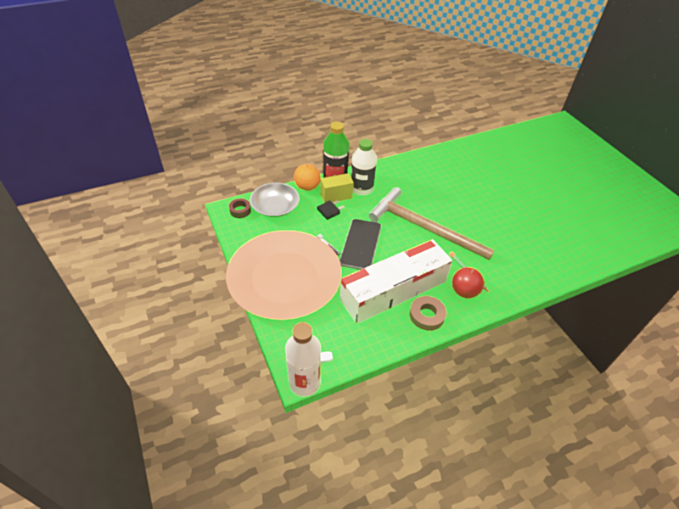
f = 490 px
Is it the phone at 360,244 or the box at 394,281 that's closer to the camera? the box
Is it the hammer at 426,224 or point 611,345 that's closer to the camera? the hammer at 426,224
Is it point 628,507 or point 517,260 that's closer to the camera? point 517,260
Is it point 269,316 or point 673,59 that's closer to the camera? point 269,316
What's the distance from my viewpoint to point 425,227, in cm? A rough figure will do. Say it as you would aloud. one hundred ten centimetres
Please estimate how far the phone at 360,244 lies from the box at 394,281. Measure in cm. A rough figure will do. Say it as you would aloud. seventeen centimetres
